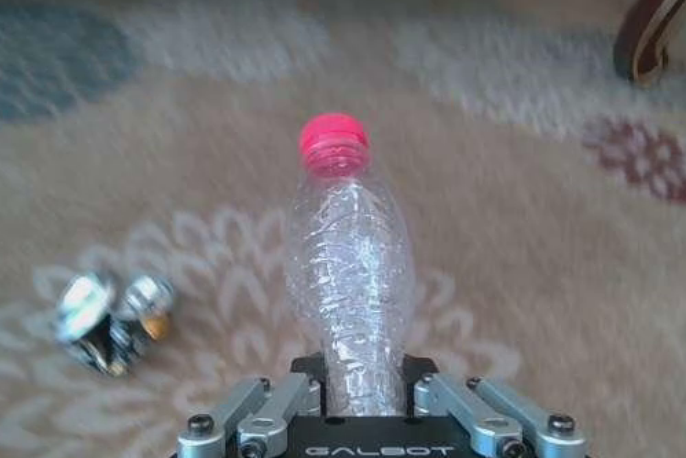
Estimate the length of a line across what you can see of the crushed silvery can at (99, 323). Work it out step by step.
Actual size ≈ 8.8 cm
Endpoints: (57, 321), (168, 328)
Size in the image = √((168 - 57)² + (328 - 321)²) = 111 px
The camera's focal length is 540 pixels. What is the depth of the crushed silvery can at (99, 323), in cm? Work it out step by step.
Distance from the camera = focal length × actual size / size in the image = 540 × 8.8 / 111 = 42.8 cm
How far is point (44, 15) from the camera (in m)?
0.88
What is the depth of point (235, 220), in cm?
58.0
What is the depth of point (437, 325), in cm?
50.6
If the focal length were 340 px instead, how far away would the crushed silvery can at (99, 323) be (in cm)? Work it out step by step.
Distance from the camera = focal length × actual size / size in the image = 340 × 8.8 / 111 = 27.0 cm
